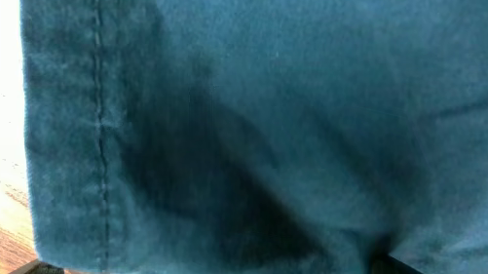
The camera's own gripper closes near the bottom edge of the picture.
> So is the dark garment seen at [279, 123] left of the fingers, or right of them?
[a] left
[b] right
b
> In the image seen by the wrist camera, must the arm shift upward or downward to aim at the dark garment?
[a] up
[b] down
a
